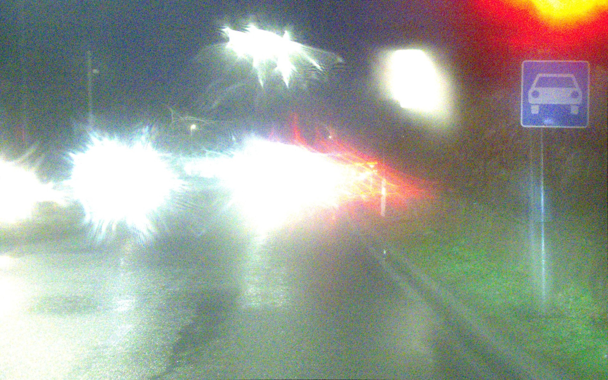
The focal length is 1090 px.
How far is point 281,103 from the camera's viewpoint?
7057 centimetres

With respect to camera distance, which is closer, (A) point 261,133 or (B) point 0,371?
(B) point 0,371

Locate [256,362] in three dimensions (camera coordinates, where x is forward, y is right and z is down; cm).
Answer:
(837, -35, 135)

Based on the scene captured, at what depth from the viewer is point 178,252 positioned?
62.2 ft

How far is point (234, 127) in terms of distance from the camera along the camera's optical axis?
7055cm

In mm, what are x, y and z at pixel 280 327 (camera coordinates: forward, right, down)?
(10333, -209, 1339)

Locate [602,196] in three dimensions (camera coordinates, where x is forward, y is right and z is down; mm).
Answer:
(9674, 2683, 88)

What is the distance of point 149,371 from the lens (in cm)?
818

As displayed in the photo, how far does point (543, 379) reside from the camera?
764 centimetres

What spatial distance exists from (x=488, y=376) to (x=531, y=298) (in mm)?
2788

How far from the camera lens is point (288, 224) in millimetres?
70814

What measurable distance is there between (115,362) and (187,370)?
0.63m

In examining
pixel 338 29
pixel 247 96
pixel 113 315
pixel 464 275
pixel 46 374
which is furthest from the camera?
pixel 247 96

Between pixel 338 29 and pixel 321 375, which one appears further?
pixel 338 29

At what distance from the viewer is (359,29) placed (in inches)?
960

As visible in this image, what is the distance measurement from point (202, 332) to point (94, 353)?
1529mm

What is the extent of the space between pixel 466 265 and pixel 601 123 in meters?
5.22

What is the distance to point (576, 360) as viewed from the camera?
7733 mm

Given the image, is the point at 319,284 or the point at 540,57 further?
the point at 319,284

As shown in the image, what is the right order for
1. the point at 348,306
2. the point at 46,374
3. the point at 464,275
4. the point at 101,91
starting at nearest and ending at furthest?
the point at 46,374 < the point at 348,306 < the point at 464,275 < the point at 101,91

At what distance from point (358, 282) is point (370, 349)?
5473mm

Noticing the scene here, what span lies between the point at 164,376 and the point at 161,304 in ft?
12.6

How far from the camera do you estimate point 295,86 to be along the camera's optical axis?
70548 mm
